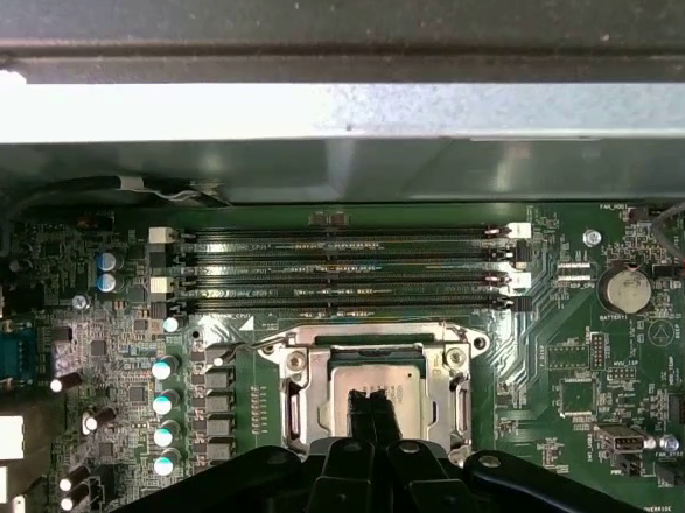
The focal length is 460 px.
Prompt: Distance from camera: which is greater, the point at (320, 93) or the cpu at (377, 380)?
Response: the cpu at (377, 380)

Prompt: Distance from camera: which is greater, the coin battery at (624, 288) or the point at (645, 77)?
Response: the coin battery at (624, 288)

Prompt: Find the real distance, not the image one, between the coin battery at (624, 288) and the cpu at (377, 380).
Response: around 11.8 cm

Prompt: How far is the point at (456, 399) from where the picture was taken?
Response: around 20.2 cm

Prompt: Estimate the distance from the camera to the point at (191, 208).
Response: around 20.6 cm

